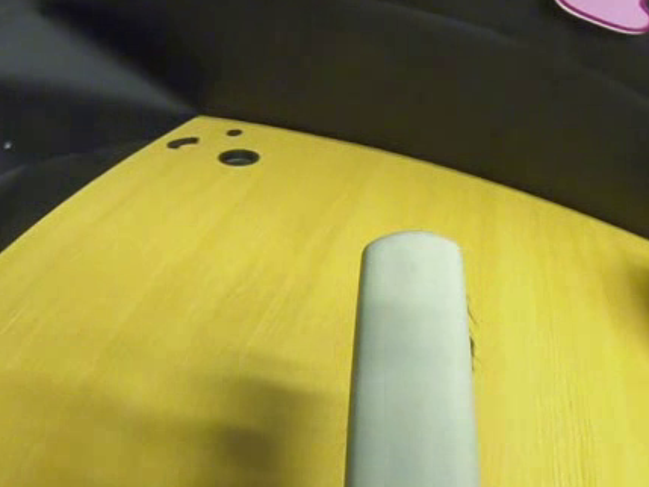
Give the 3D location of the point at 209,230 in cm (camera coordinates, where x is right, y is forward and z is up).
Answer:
(-11.5, 47.8, 1.8)

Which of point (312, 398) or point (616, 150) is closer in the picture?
point (312, 398)

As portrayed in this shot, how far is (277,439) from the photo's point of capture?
0.920 feet

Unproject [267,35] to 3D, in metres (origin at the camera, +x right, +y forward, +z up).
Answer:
(-0.087, 0.601, 0.325)

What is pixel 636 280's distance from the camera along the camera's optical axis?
516 millimetres

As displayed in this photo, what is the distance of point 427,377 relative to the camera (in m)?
0.121

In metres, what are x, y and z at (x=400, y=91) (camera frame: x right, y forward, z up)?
(0.089, 0.611, 0.233)

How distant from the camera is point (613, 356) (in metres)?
0.388

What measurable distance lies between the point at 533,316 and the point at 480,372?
110mm

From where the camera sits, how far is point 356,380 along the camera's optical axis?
12.7 centimetres

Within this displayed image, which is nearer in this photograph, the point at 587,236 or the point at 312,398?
the point at 312,398

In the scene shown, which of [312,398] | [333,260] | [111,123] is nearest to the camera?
[312,398]

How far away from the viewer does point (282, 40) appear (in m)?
0.602

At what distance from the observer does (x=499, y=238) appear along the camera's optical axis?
54.0 centimetres

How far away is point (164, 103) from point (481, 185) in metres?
0.502

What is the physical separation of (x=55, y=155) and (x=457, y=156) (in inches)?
23.18

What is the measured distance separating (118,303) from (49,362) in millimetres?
82

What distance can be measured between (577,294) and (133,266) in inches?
17.55

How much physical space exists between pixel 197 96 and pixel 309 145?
205 millimetres

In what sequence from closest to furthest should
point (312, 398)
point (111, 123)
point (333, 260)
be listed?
point (312, 398), point (333, 260), point (111, 123)

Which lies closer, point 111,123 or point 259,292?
point 259,292

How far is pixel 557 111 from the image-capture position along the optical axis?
54.2 cm

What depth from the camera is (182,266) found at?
425 mm
